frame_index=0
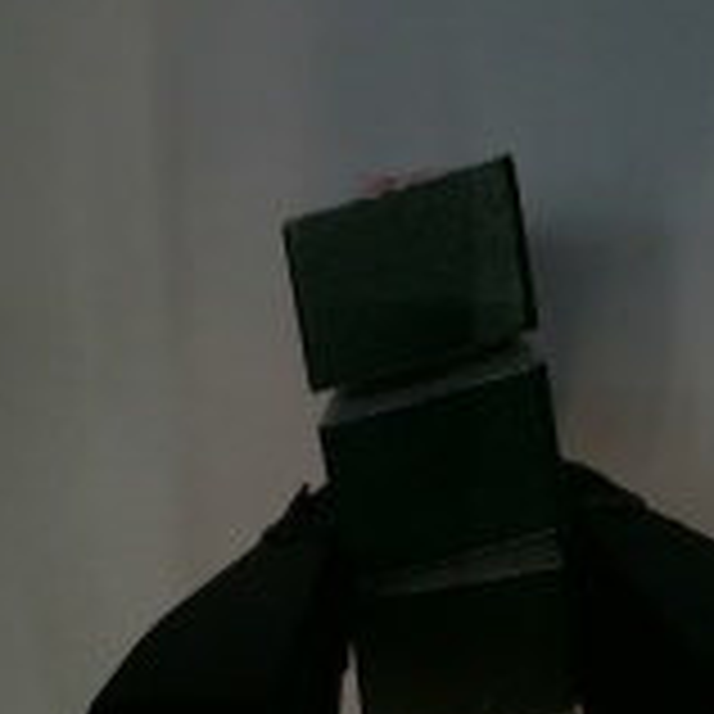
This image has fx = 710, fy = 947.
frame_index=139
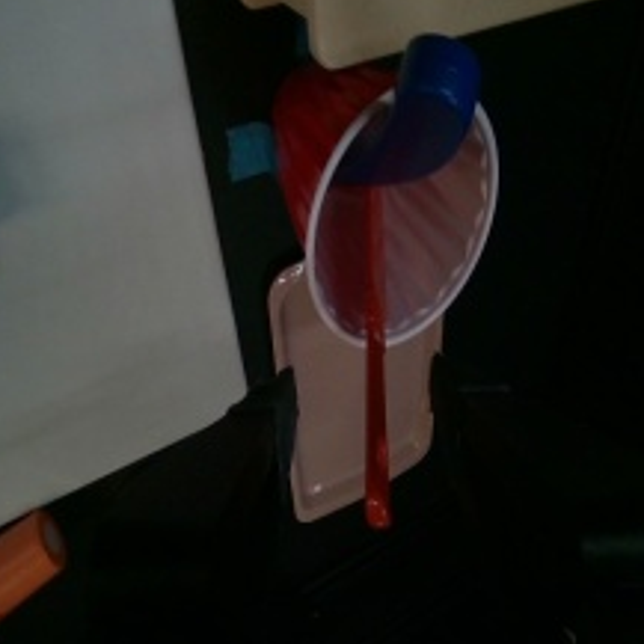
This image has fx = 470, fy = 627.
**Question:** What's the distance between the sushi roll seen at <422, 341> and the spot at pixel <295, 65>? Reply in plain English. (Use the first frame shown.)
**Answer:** I get 8.2 cm.

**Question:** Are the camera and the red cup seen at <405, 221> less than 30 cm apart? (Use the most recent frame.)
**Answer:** yes

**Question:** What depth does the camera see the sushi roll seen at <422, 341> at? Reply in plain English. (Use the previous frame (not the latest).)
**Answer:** Maybe 9.9 cm.

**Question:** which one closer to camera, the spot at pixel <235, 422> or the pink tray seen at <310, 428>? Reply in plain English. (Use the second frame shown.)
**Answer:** The spot at pixel <235, 422>, I think.

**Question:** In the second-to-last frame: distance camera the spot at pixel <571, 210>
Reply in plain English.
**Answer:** Roughly 14.7 cm.

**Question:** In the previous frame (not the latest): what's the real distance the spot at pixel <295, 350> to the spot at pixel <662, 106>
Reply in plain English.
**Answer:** Roughly 9.0 cm in a straight line.

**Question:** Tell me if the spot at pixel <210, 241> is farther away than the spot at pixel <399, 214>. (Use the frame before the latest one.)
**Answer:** yes

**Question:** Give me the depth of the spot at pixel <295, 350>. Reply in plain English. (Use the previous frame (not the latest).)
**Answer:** The spot at pixel <295, 350> sits about 17.1 cm away.

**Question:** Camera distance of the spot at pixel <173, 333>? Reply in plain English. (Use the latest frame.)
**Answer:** Close to 29.3 cm.

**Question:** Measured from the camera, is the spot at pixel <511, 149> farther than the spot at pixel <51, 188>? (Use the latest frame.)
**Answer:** yes

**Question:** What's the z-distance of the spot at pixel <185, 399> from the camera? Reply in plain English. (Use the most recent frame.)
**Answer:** Looks like 31.9 cm.

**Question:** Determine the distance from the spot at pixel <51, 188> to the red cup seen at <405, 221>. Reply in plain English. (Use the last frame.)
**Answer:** Roughly 17.8 cm.

